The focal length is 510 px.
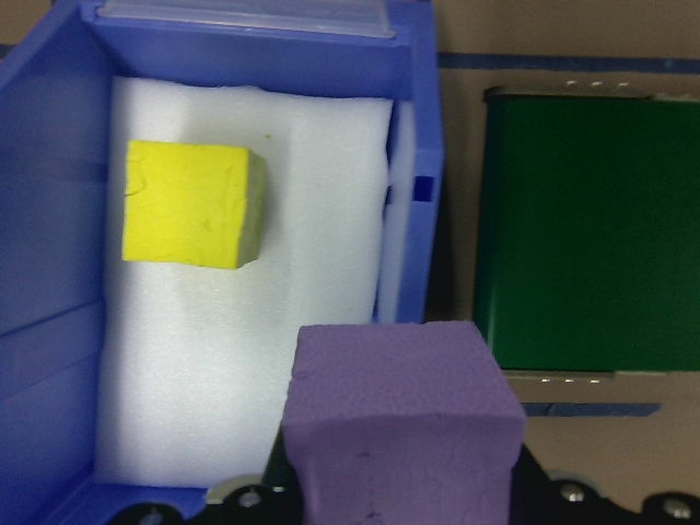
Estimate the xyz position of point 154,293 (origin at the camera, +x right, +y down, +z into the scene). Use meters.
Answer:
(-0.125, 0.019, 0.318)

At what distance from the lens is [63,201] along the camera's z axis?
0.272 metres

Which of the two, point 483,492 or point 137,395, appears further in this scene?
point 137,395

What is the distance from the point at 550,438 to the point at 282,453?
29.7 cm

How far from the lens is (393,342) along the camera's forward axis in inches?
5.78

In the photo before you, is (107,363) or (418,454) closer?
(418,454)

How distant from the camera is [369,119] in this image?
306mm

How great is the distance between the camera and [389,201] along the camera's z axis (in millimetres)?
302

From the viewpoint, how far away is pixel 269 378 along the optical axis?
324mm

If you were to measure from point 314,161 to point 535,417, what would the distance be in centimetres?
23.7

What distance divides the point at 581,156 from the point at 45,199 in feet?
0.921

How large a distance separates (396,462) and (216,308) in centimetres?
22.2

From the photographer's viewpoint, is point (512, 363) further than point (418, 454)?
Yes

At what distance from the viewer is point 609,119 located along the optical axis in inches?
10.60

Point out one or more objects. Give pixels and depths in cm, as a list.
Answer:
- blue bin (44, 219): 25.9 cm
- purple block (400, 420): 11.8 cm
- yellow block (191, 205): 25.3 cm

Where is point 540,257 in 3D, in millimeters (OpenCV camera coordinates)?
(103, -3, 278)

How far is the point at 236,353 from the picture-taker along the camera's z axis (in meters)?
0.323

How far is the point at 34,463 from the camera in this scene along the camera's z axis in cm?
26.8
